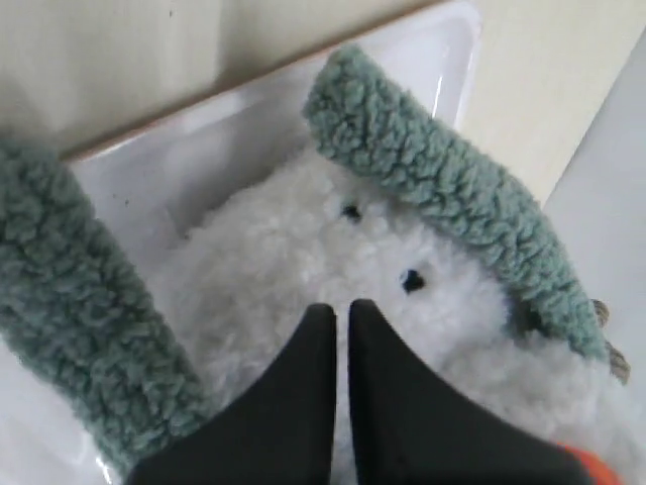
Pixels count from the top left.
closer to camera (the point at (565, 63) vs the point at (386, 292))	The point at (386, 292)
depth at the point at (334, 300)	13 cm
lens-to-point at (526, 119) distance	35 cm
sensor-to-point at (271, 314) distance	14 cm
foreground pick, the point at (446, 165) vs the point at (600, 68)	The point at (446, 165)
